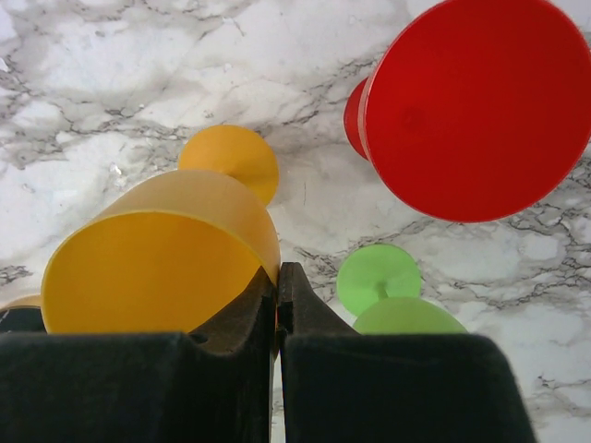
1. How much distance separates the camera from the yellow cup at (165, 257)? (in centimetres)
17.4
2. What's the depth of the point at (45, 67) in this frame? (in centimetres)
29.8
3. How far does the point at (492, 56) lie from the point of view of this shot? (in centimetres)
12.7
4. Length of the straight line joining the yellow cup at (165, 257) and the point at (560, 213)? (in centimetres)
31.2
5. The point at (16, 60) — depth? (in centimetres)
29.8
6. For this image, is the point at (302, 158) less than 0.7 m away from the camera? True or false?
true
